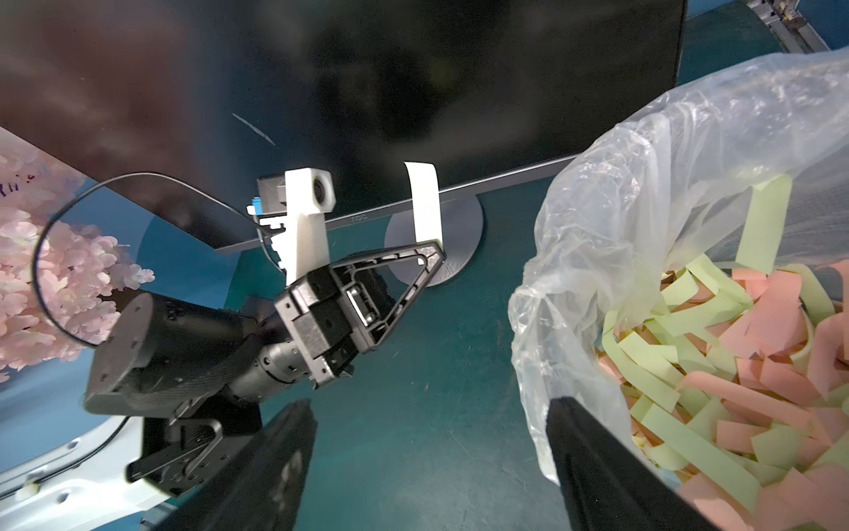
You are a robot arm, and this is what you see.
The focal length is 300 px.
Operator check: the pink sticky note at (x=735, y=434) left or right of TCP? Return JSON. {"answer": "right"}
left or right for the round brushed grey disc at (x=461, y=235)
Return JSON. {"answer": "right"}
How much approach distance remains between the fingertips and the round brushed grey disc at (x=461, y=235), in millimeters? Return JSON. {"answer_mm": 407}
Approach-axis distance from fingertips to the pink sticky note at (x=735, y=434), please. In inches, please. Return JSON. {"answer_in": 3.1}
